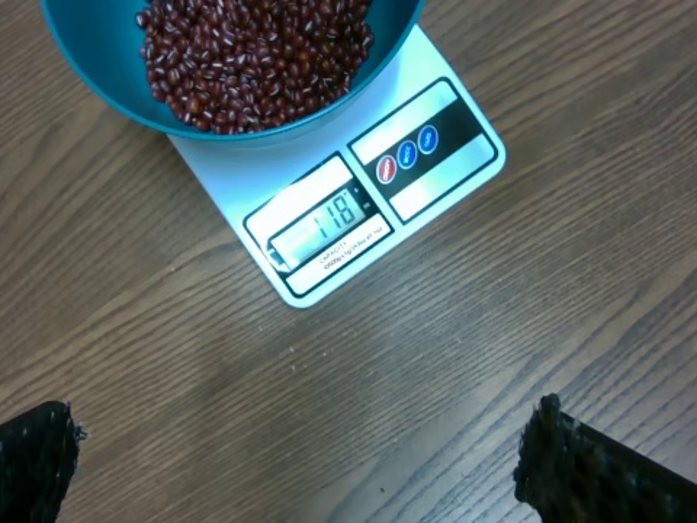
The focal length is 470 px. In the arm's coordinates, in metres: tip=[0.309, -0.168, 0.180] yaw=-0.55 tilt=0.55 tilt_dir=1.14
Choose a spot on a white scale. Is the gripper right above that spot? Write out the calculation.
White scale: at (439, 87)
Spot straight below the gripper: (327, 346)
Gap right in the picture ≈ 0.063 m
Gap up in the picture ≈ 0.146 m
Picture right, in the arm's axes = (cos(yaw), sin(yaw)) = (cos(-0.55), sin(-0.55)) = (0.853, -0.523)
Picture up, in the arm's axes = (-sin(yaw), cos(yaw)) = (0.523, 0.853)
Move = gap right · picture right + gap up · picture up = 0.063 · (0.853, -0.523) + 0.146 · (0.523, 0.853) = (0.130, 0.092) m
Goal = tip + move = (0.309, -0.168) + (0.130, 0.092) = (0.439, -0.076) m
Length of the move = √(0.130² + 0.092²) = 0.159 m
Lined up (within 0.02 m)? 0.159 ≥ 0.02, so no
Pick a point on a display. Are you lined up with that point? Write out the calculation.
Display: at (328, 220)
Spot straight below the gripper: (327, 346)
Gap right in the picture ≈ 0.001 m
Gap up in the picture ≈ 0.072 m
Picture right, in the arm's axes = (cos(yaw), sin(yaw)) = (cos(-0.55), sin(-0.55)) = (0.853, -0.523)
Picture up, in the arm's axes = (-sin(yaw), cos(yaw)) = (0.523, 0.853)
Move = gap right · picture right + gap up · picture up = 0.001 · (0.853, -0.523) + 0.072 · (0.523, 0.853) = (0.039, 0.061) m
Goal = tip + move = (0.309, -0.168) + (0.039, 0.061) = (0.348, -0.107) m
Length of the move = √(0.039² + 0.061²) = 0.072 m
Lined up (within 0.02 m)? 0.072 ≥ 0.02, so no
